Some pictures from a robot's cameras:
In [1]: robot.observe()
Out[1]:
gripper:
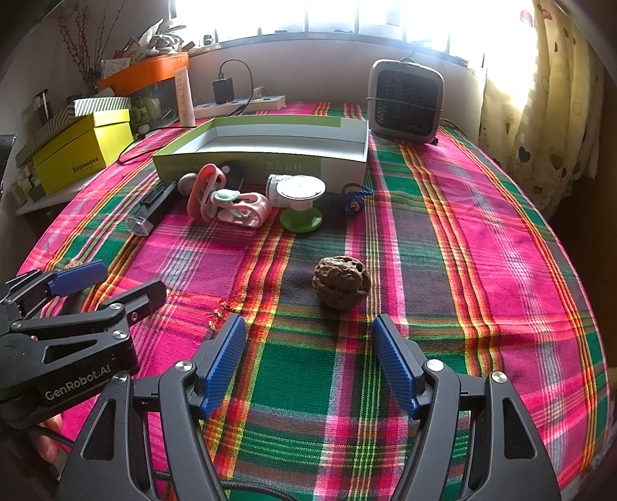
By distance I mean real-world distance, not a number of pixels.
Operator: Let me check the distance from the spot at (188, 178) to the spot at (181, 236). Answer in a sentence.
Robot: The vector from the spot at (188, 178) to the spot at (181, 236) has a length of 6.2 cm.
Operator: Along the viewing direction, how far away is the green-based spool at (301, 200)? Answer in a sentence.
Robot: From the lens, the green-based spool at (301, 200) is about 15.2 cm away.
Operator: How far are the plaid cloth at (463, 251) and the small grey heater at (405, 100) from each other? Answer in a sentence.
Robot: The vector from the plaid cloth at (463, 251) to the small grey heater at (405, 100) has a length of 25.6 cm.
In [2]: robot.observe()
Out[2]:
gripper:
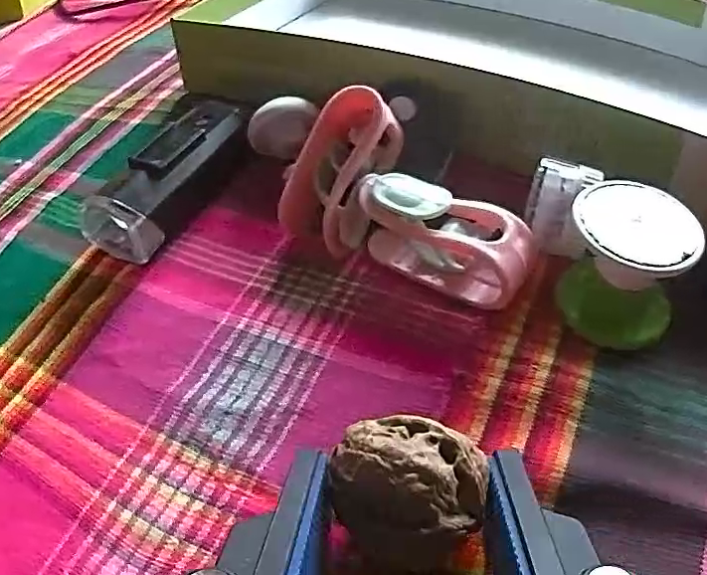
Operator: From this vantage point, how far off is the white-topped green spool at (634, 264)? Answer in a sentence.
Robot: The camera sees the white-topped green spool at (634, 264) at a depth of 12.6 cm.
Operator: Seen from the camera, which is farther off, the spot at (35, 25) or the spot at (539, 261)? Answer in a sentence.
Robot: Seen from the camera, of the spot at (35, 25) and the spot at (539, 261) the further one is the spot at (35, 25).
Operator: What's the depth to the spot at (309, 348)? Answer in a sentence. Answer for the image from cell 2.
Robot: Along the camera's viewing axis, the spot at (309, 348) is 15.5 cm out.
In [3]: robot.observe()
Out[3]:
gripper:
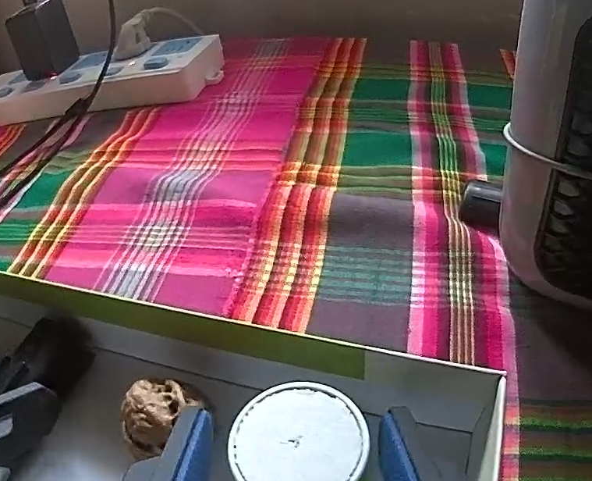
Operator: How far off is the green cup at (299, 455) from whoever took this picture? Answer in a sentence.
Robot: Measured from the camera, the green cup at (299, 455) is 10.2 cm away.
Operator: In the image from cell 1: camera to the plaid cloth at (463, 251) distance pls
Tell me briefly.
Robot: The plaid cloth at (463, 251) sits 16.0 cm from the camera.
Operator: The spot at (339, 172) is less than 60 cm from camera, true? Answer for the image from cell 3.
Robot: yes
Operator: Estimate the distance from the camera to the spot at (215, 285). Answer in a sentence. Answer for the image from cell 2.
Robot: The spot at (215, 285) has a depth from the camera of 17.3 cm.
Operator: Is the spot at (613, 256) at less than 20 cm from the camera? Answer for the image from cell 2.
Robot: yes
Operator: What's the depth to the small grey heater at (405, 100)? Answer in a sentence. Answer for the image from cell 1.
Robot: The small grey heater at (405, 100) is at a depth of 27.3 cm.
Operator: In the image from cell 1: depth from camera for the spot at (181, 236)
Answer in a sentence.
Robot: The range from the camera to the spot at (181, 236) is 17.5 cm.
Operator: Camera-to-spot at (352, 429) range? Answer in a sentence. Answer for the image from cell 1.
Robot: The spot at (352, 429) lies at roughly 8.6 cm from the camera.
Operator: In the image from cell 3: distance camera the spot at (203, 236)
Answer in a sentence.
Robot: The range from the camera to the spot at (203, 236) is 21.4 cm.
